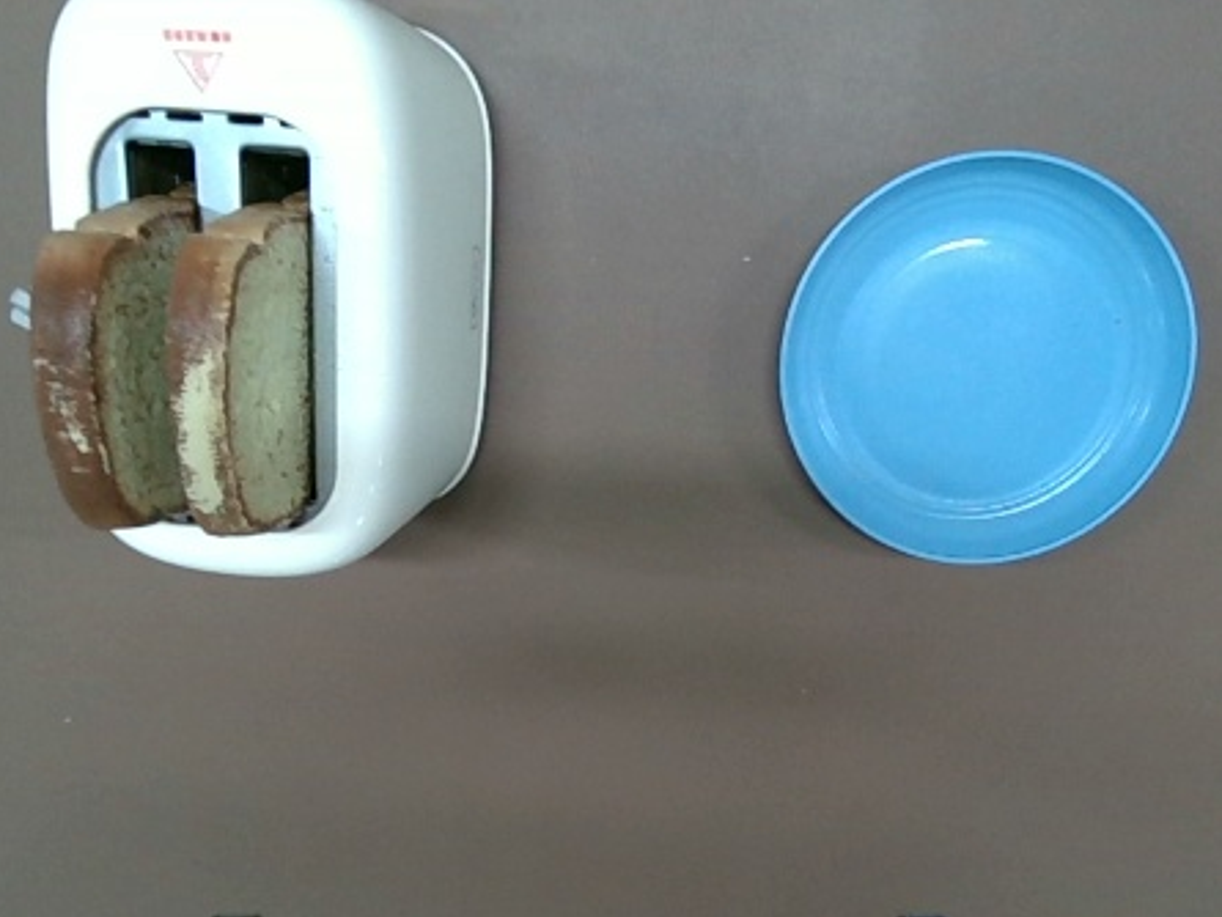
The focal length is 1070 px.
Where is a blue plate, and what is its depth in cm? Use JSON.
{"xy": [992, 330], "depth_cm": 52.4}
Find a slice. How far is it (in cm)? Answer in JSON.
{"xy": [102, 278], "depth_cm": 32.3}
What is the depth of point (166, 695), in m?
0.613
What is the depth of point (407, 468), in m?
0.426
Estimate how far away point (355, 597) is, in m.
0.588
